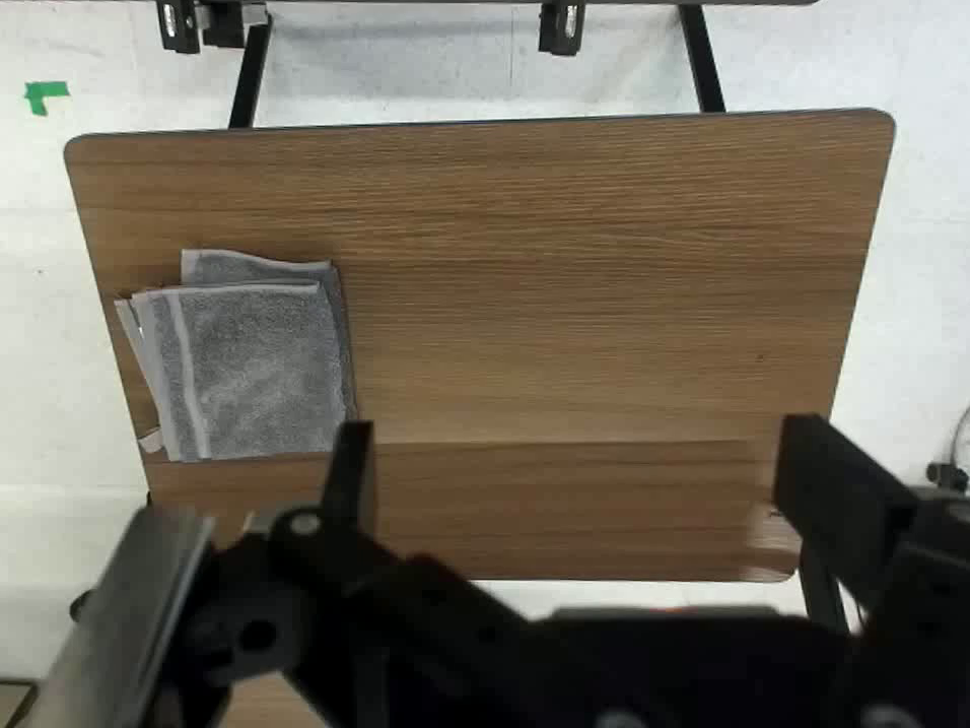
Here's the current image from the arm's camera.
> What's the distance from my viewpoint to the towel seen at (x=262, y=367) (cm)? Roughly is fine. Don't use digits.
Sixty centimetres
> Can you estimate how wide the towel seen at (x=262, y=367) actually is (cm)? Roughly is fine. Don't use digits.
Seventeen centimetres
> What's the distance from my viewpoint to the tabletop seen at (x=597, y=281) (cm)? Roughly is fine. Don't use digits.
Fifty-nine centimetres
